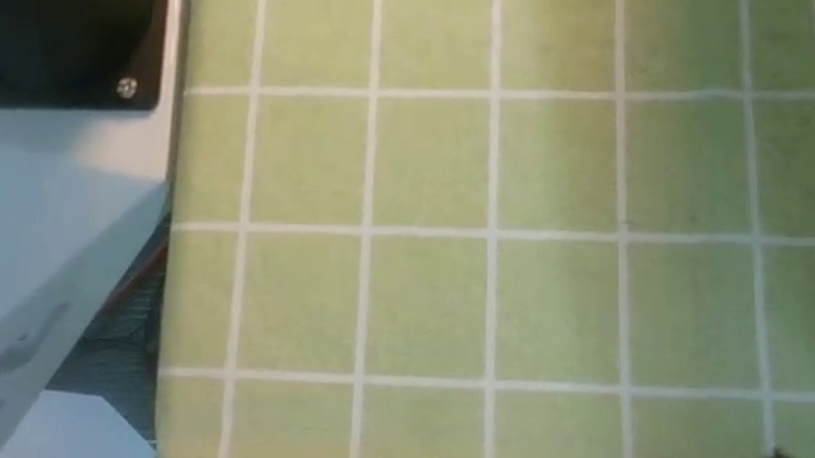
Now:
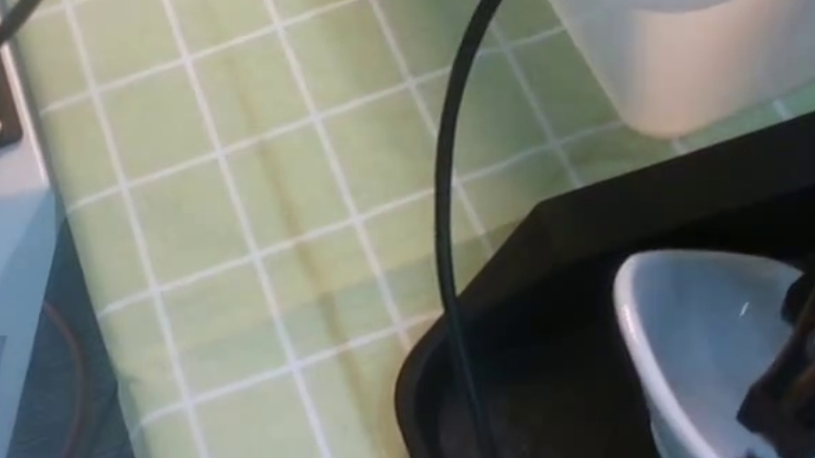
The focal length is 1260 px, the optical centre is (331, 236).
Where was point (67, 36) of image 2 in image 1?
[249, 6]
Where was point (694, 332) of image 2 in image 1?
out of view
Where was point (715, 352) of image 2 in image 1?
out of view
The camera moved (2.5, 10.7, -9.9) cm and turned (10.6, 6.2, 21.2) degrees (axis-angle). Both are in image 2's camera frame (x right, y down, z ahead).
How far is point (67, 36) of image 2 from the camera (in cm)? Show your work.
Match in image 1: (249, 6)
Lens distortion: small
With the camera's turn undone = (249, 6) rotated by (-10.6, -6.2, -21.2) degrees = (80, 305)
Disparity in y = 305 − 36 = 269 px
Pixels from centre = 305 − 236 = 69 px
Depth = (focal length × move down − pixels from centre × move ahead) / disparity = (1260 × 10.7 − 69 × (-9.9)) / 269 = (13482 − (-683.1)) / 269 = 14165.1 / 269 = 52.7 cm
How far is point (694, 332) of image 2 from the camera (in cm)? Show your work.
Match in image 1: out of view, so can't triangulate
Depth by eye ≈ 35.0 cm
